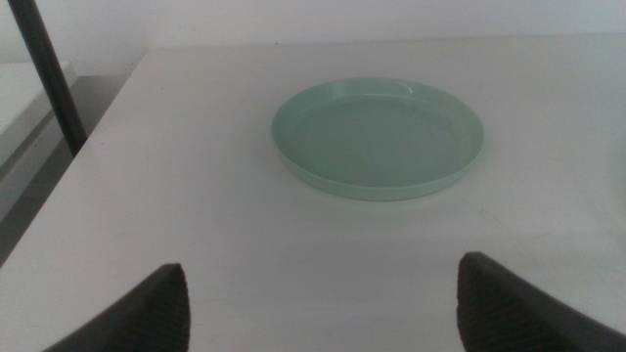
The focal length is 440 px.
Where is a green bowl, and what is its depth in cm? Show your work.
Position in the image: (378, 137)
Edges: (273, 139), (483, 139)
Span in the image = 483 - 273 = 210 px
Actual span ≈ 18.5 cm
Distance = focal length * actual span / span in the image = 440 * 18.5 / 210 = 38.8 cm
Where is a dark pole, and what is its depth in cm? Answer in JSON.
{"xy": [49, 79], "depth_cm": 38.2}
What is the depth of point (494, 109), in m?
0.457
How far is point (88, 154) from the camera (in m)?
0.407
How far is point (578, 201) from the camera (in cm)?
33.7
